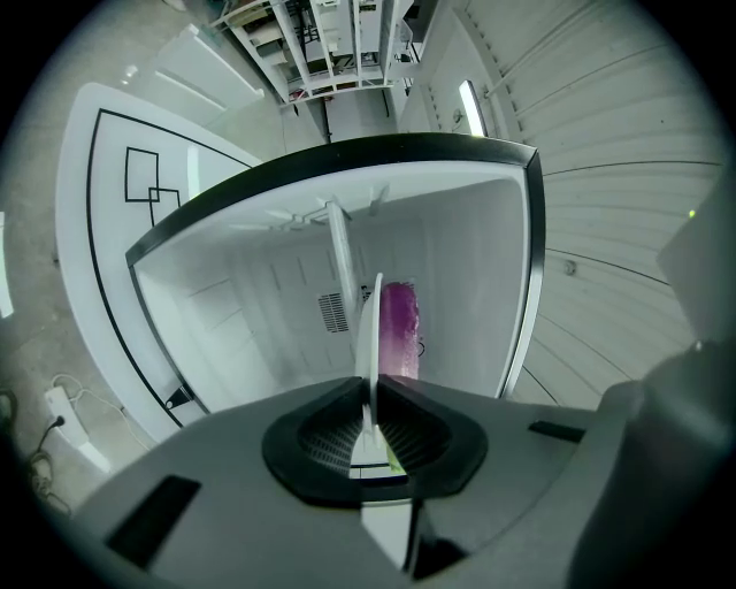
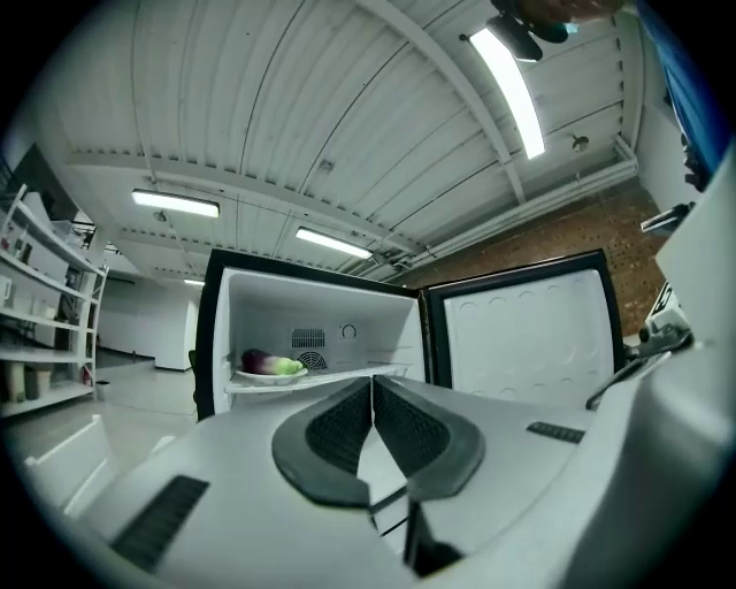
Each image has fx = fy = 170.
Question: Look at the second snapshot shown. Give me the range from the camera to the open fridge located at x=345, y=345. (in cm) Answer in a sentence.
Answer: The open fridge located at x=345, y=345 appears at a camera distance of 48.5 centimeters.

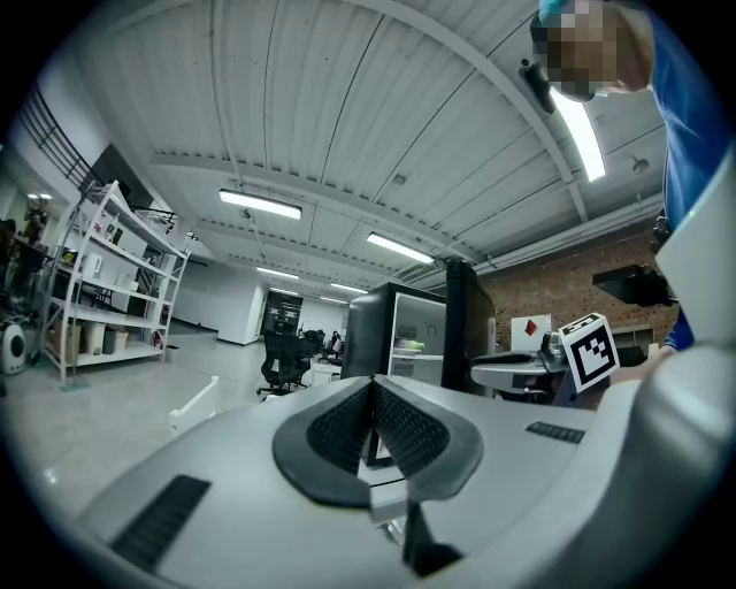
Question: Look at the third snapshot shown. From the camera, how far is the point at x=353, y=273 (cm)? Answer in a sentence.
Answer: The point at x=353, y=273 has a depth from the camera of 452.2 centimeters.

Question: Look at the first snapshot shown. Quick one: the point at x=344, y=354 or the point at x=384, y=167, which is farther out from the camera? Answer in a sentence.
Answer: Comparing how far the point at x=384, y=167 and the point at x=344, y=354 are from the camera, the farther is the point at x=344, y=354.

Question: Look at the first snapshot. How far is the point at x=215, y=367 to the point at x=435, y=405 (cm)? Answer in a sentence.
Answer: The estimated distance from the point at x=435, y=405 to the point at x=215, y=367 is 32.7 centimeters.

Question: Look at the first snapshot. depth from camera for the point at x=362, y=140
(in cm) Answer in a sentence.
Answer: The point at x=362, y=140 is at a depth of 8.6 centimeters.

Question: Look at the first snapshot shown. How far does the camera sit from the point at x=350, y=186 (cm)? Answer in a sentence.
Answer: The point at x=350, y=186 lies at roughly 12.1 centimeters from the camera.

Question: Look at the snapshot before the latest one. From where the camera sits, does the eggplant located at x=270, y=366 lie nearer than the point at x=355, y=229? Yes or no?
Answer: Yes.

